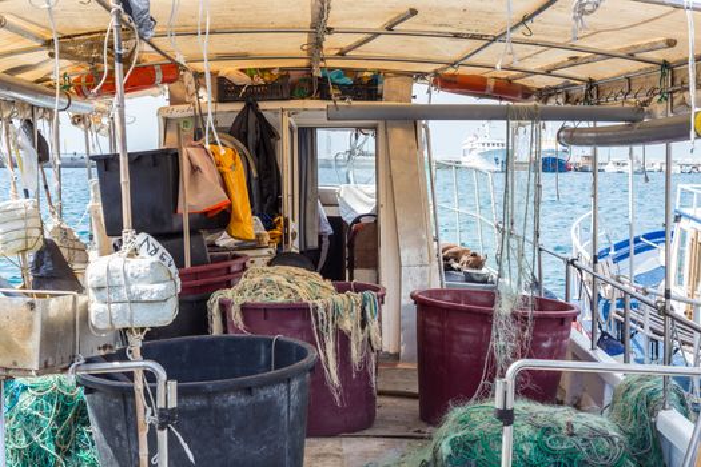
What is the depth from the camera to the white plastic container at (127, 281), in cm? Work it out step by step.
Edges: (132, 232), (132, 328)
Real size parallel to the image plane ≈ 28.5 cm
Size in pixels = 328 - 232 = 96 px
Focal length ≈ 750 px
Depth = focal length · real size / size in pixels = 750 · 28.5 / 96 = 222.7 cm
